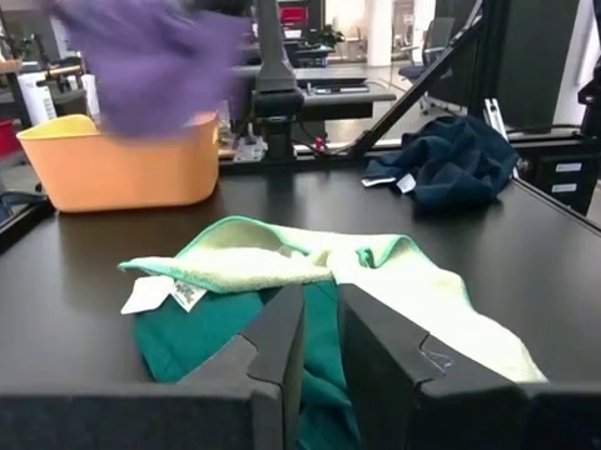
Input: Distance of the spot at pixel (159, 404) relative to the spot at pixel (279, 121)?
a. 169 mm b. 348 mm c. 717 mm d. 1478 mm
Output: c.
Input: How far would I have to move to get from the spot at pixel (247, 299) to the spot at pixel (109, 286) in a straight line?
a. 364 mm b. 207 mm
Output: b.
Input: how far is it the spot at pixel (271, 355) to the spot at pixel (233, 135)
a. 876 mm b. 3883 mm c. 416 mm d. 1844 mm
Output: a.
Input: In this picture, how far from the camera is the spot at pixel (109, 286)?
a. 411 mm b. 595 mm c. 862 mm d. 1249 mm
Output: a.
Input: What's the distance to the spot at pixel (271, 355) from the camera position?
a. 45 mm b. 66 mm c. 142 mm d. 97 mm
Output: b.
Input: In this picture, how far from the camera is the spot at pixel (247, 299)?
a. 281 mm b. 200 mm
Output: a.
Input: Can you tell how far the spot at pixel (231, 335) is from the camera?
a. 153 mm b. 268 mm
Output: b.
